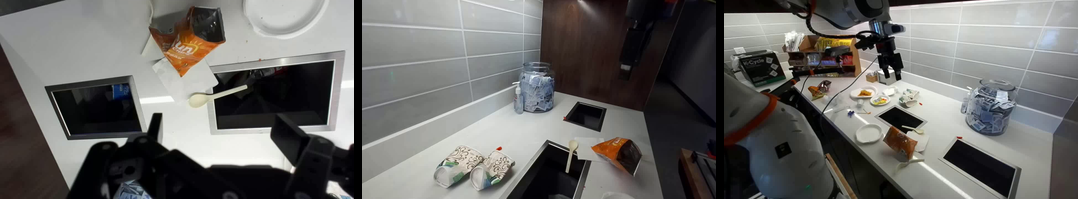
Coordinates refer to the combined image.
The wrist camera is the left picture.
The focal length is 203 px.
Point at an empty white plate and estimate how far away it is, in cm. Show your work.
Location: (285, 16)
Endpoints: (248, 19), (318, 19)
Size in pixels = 318 - 248 = 70 px
True size ≈ 13.1 cm
Depth = focal length · true size / size in pixels = 203 · 13.1 / 70 = 38.0 cm
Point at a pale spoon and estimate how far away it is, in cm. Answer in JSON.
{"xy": [198, 101], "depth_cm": 51.0}
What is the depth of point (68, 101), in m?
0.625
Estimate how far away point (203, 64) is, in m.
0.474
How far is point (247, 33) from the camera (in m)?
0.431
